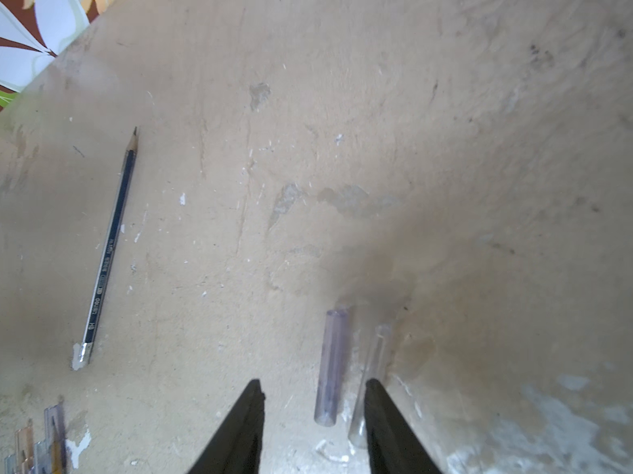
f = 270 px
Suppose you drive the end effector forward by 6 centimetres. Would you still come up short of the dark HB pencil near <80, 361>?
(A) No (B) Yes
Answer: (B) Yes
The dark HB pencil near <80, 361>, left of the hand or right of it?
(A) right (B) left
Answer: (B) left
